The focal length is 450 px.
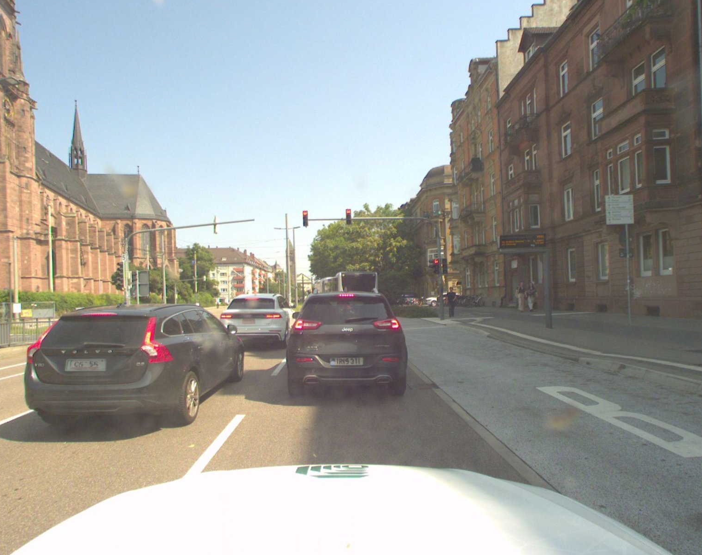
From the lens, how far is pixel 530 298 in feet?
90.8

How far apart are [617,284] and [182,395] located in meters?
22.1

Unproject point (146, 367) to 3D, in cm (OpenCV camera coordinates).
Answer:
(-223, 96, 468)

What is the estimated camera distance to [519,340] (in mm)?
12493

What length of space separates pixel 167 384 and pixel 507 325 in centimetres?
1479

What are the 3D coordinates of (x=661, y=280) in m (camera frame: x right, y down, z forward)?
(12.42, 0.17, 18.76)

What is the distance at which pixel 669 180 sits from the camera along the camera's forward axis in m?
17.8

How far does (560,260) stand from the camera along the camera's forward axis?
2731 cm

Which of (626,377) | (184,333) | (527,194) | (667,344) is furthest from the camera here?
(527,194)

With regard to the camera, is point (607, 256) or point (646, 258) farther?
point (607, 256)

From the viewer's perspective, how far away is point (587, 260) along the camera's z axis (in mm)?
24412

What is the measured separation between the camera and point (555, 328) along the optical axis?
1551 centimetres

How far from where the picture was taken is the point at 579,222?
2517 cm

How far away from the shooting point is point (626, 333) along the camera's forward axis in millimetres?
13629

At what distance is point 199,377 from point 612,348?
30.4 feet

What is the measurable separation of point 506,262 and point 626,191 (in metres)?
16.5

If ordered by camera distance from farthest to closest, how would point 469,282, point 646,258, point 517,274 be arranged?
point 469,282
point 517,274
point 646,258

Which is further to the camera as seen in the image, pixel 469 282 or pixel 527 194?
pixel 469 282

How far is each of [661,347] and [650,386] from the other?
16.0 ft

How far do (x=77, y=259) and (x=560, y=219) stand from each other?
6831 centimetres

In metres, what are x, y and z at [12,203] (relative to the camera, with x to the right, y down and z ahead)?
(-48.43, -10.36, 61.38)

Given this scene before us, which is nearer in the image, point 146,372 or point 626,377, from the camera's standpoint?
point 146,372

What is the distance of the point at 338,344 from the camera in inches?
247
